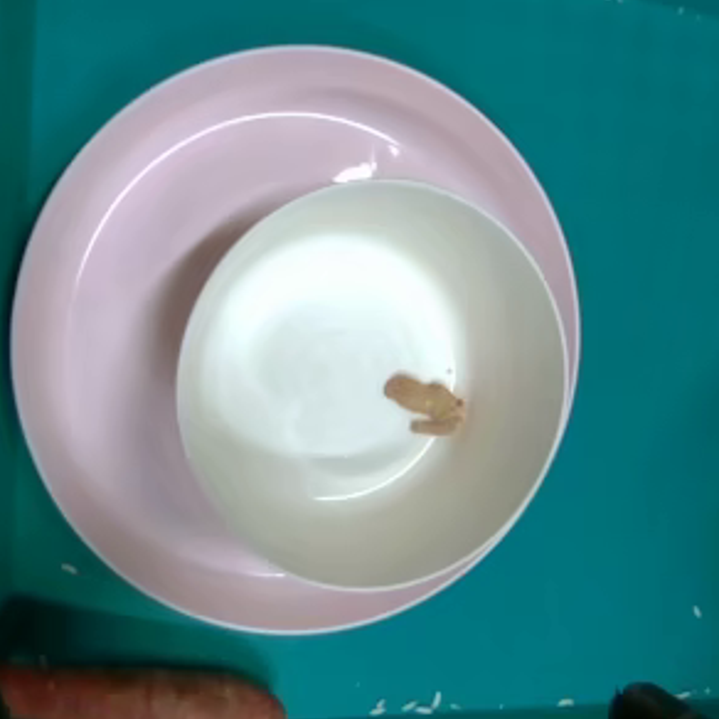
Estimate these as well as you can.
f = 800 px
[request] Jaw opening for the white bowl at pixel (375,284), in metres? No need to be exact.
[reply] 0.12 metres
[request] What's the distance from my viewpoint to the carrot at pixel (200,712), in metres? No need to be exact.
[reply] 0.26 metres
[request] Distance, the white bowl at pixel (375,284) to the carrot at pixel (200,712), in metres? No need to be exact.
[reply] 0.15 metres
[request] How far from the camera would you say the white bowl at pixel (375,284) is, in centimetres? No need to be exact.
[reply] 27 centimetres
